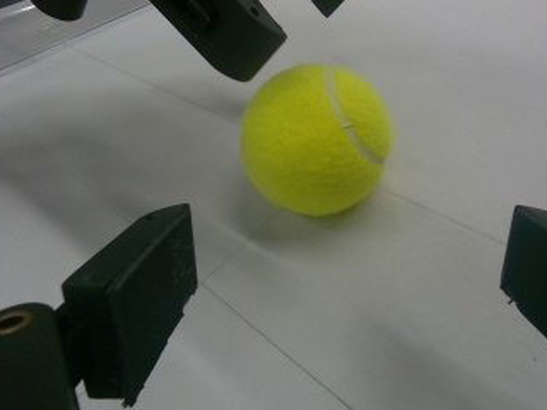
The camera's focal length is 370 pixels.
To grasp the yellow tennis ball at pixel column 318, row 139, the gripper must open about 62 millimeters.
